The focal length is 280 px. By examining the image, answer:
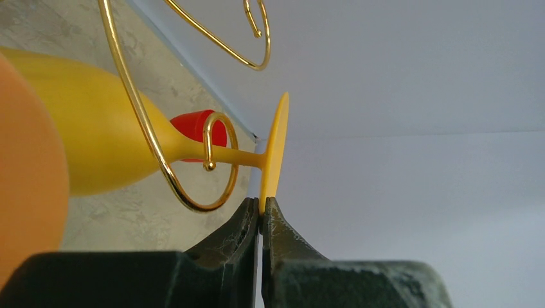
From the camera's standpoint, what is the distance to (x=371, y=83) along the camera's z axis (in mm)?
635

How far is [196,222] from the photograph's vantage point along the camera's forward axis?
0.650 metres

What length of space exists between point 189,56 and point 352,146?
54.7 cm

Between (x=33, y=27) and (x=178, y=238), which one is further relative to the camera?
(x=178, y=238)

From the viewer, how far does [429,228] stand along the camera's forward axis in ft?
2.359

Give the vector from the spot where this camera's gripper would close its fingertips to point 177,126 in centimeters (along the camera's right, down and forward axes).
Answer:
(-13.9, -7.0, 26.0)

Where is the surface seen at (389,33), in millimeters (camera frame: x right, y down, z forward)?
(203, -224, 495)

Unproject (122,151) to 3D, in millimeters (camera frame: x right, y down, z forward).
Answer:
(-78, -3, 139)

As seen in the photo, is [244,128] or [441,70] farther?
[244,128]

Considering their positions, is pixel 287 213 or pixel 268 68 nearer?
pixel 268 68

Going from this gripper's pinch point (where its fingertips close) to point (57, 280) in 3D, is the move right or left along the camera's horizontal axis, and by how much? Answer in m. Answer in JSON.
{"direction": "left", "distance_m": 0.017}

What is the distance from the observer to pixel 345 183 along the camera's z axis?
0.840 meters

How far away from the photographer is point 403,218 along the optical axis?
2.455ft

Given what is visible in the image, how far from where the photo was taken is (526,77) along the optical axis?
21.91 inches

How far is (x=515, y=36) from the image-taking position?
473mm

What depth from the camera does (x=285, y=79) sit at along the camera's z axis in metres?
0.663

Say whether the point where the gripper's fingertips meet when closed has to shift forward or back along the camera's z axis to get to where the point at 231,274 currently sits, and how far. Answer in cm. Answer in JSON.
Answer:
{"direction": "back", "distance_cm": 9.6}

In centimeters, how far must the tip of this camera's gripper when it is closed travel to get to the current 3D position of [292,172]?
76.8

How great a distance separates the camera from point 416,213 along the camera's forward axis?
744 millimetres

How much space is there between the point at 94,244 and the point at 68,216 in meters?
0.063

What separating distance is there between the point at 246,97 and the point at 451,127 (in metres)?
0.575

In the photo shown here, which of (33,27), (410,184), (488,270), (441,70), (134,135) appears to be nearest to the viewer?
(134,135)

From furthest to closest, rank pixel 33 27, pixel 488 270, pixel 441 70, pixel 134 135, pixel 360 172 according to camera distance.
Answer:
pixel 360 172, pixel 488 270, pixel 441 70, pixel 33 27, pixel 134 135

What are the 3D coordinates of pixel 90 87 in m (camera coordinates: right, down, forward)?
(-0.092, -0.034, 0.135)

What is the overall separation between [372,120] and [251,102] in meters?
0.346

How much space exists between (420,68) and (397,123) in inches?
9.05

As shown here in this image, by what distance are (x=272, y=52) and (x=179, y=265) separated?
0.596 meters
